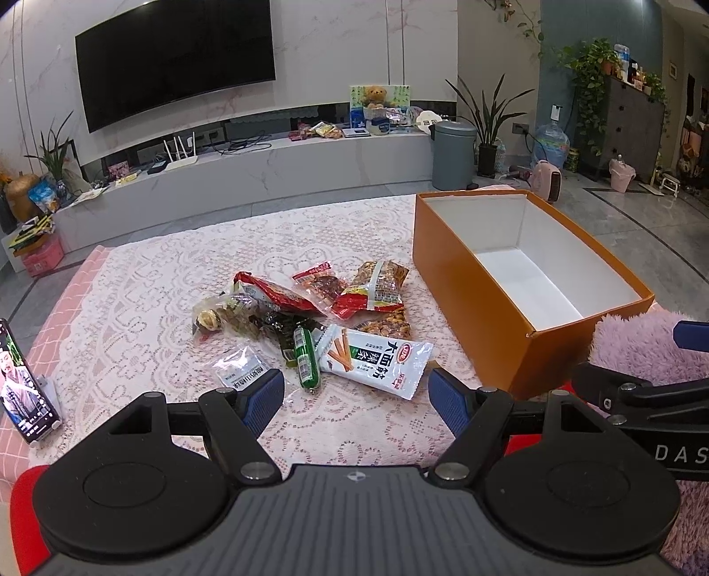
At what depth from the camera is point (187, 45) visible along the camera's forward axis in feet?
4.052

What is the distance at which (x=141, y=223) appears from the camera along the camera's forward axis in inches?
64.80

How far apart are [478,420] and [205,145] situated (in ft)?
6.900

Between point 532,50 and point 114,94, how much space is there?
2.799m

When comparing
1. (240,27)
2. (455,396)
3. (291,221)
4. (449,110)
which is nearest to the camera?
(455,396)

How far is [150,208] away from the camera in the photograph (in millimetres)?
1616

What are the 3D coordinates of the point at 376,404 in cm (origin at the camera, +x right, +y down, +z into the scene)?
(2.2, 11.3, 33.7)

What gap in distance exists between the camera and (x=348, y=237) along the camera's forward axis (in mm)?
605

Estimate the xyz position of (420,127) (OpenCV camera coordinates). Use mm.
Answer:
(389, -1009, 1773)

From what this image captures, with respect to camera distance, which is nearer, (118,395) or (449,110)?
(118,395)

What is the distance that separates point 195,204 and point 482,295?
1.800m

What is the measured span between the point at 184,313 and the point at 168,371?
0.115 m

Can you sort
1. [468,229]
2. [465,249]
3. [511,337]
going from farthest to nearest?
[468,229]
[465,249]
[511,337]

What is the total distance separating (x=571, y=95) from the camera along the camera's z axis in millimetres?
1911

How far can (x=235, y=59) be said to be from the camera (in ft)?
4.506

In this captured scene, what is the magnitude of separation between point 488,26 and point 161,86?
6.897ft

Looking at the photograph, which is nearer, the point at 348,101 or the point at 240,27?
the point at 240,27

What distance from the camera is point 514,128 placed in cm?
209.1

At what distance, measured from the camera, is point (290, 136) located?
5.877ft

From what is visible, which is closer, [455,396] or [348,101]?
[455,396]

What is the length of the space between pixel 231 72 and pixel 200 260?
1482 mm

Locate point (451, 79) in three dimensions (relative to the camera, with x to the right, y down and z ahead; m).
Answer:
(0.632, -1.435, 1.783)

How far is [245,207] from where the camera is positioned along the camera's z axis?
176.3 cm
